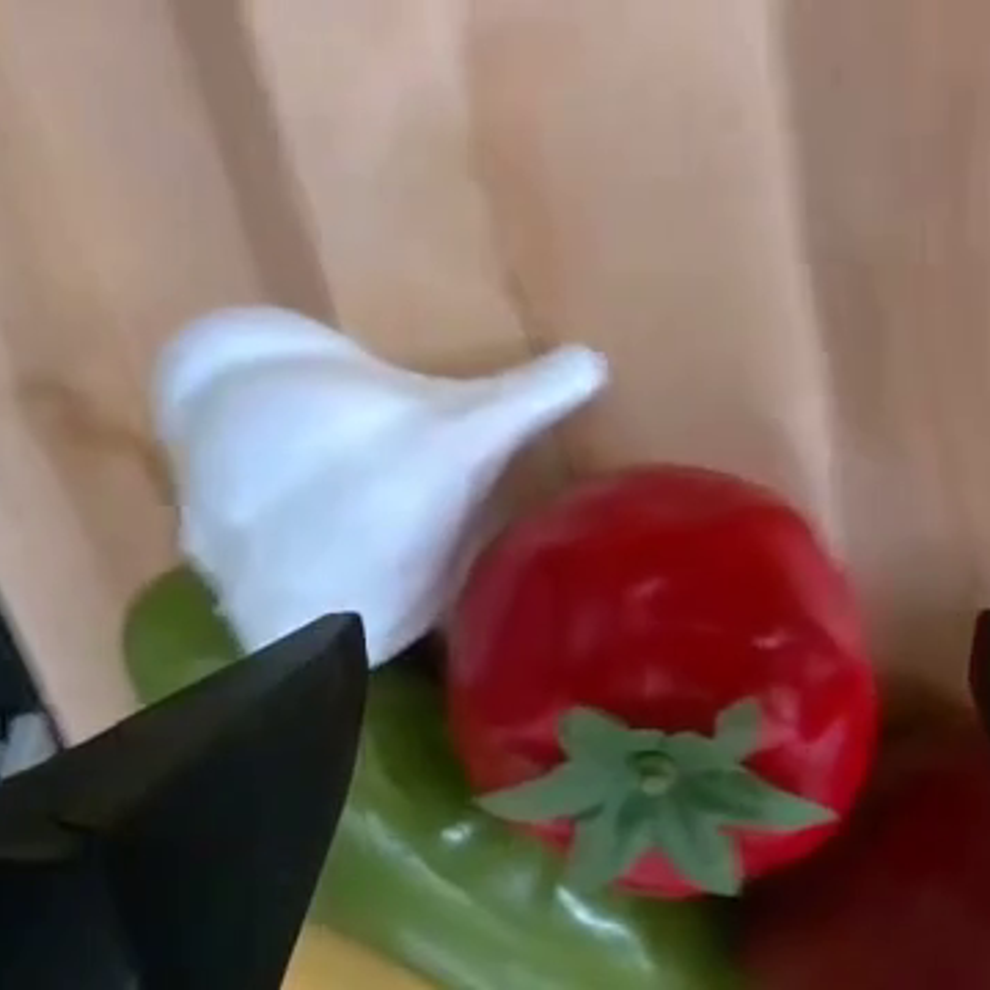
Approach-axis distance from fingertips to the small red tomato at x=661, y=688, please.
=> Around 11mm.
